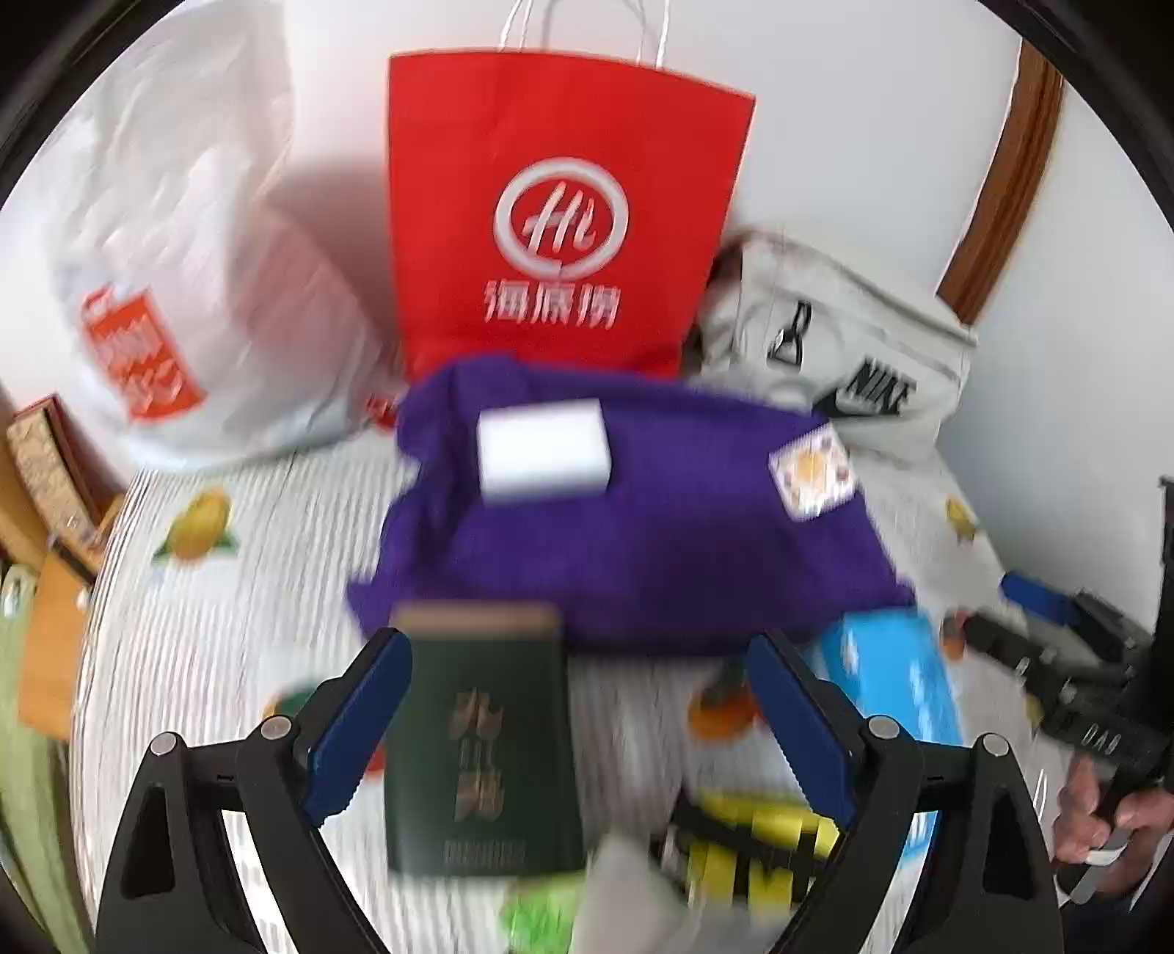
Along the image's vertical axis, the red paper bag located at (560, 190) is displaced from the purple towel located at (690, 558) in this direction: up.
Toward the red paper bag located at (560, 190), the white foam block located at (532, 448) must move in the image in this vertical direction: up.
